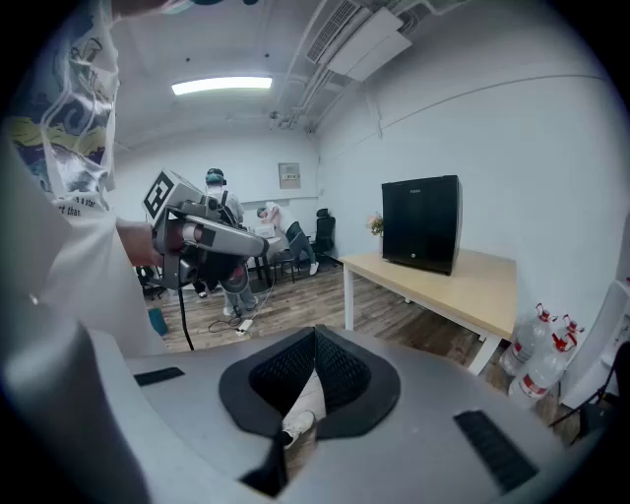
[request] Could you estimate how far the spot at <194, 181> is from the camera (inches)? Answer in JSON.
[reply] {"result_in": 90}
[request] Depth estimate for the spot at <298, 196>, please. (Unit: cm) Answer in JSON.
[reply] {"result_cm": 318}
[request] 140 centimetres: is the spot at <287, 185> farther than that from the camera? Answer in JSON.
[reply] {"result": true}
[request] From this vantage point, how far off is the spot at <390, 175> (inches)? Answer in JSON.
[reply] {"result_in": 64}
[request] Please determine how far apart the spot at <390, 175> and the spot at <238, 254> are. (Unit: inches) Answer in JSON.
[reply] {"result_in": 79}
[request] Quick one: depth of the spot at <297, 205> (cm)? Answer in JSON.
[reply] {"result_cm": 325}
